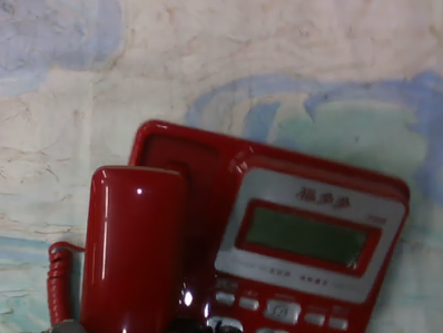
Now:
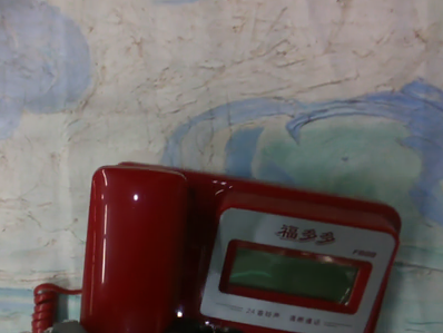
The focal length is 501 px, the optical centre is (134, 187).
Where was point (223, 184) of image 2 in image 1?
[243, 147]
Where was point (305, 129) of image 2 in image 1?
[321, 108]
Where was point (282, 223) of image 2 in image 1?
[301, 185]
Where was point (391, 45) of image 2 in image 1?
[406, 34]
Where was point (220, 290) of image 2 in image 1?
[236, 246]
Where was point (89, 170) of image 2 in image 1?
[111, 130]
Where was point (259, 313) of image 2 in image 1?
[271, 271]
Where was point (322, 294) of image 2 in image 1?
[331, 258]
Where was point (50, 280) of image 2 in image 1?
[64, 233]
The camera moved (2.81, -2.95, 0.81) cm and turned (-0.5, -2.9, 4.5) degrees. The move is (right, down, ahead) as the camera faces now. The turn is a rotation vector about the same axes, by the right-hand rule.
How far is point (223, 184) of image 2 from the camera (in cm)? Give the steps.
In image 1: (243, 147)
Lens distortion: small
Corrected for the turn = (243, 147) rotated by (0.5, 2.9, -4.5) degrees = (266, 133)
Disparity in y = 133 - 184 = -51 px
Pixels from centre = 133 - 187 = -54 px
Depth = (focal length * move down - pixels from centre * move ahead) / disparity = (501 * (-2.95) - (-54) * 0.81) / (-51) = (-1477.95 - (-43.74)) / (-51) = -1434.21 / (-51) = 28.1 cm
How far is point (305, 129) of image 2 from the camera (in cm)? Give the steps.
In image 1: (321, 108)
Lens distortion: small
Corrected for the turn = (321, 108) rotated by (0.5, 2.9, -4.5) degrees = (344, 86)
Disparity in y = 86 - 129 = -43 px
Pixels from centre = 86 - 187 = -101 px
Depth = (focal length * move down - pixels from centre * move ahead) / disparity = (501 * (-2.95) - (-101) * 0.81) / (-43) = (-1477.95 - (-81.81)) / (-43) = -1396.14 / (-43) = 32.5 cm
